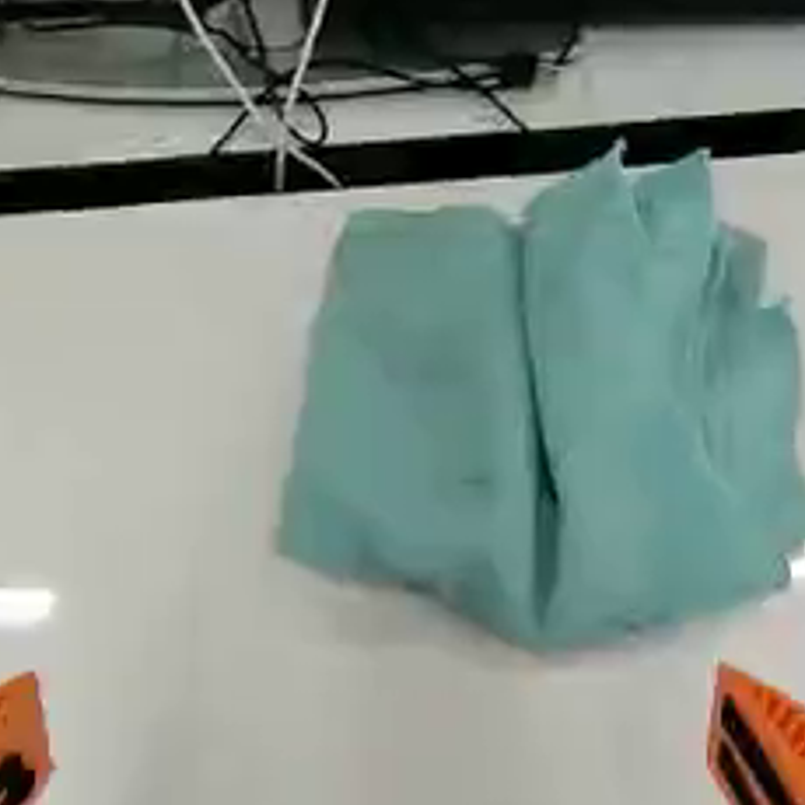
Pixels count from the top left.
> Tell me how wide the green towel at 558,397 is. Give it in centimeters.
~21.8 centimeters
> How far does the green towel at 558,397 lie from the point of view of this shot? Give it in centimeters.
~33.2 centimeters
